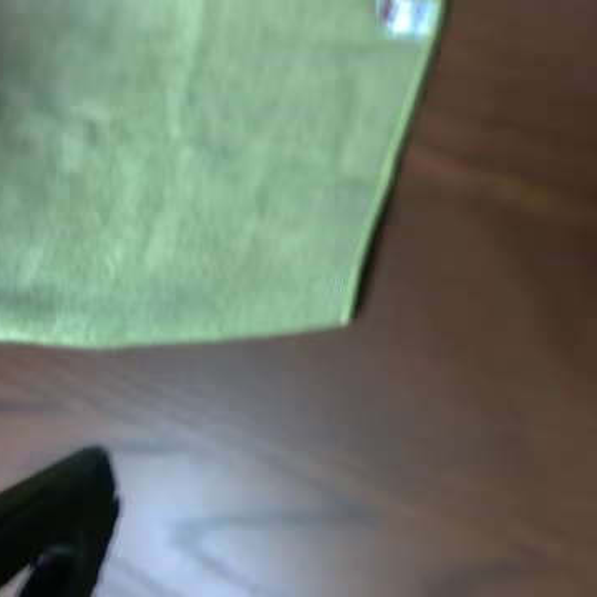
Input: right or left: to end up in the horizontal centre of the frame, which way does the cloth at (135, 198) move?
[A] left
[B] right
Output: [B]
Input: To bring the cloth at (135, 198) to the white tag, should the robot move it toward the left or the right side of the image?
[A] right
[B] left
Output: [A]
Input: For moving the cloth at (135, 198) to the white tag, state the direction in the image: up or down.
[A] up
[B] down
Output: [A]
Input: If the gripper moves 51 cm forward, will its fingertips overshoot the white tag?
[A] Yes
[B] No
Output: [A]
